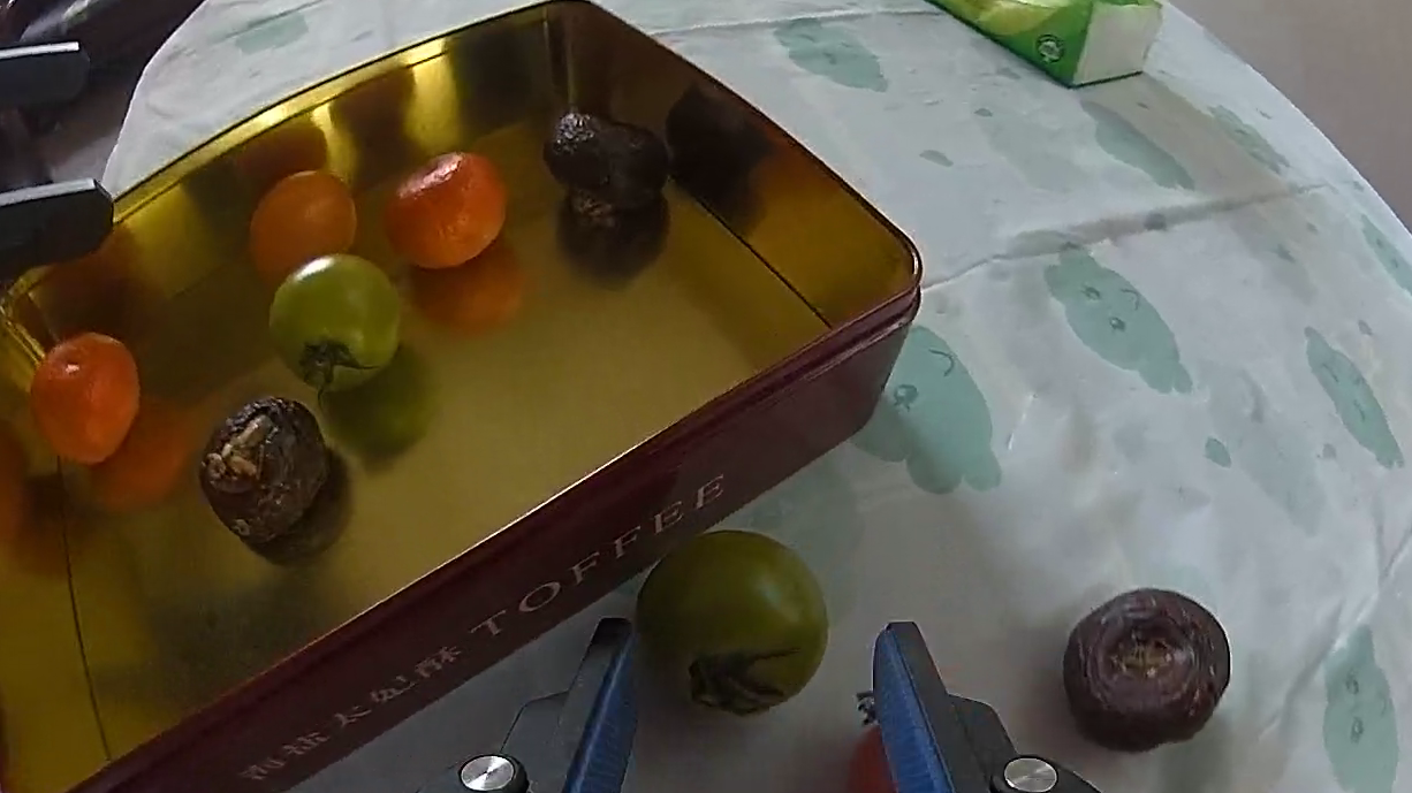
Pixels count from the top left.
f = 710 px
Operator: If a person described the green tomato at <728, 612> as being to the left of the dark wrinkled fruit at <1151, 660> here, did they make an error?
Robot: no
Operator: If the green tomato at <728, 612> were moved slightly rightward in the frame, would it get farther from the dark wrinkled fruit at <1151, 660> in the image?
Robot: no
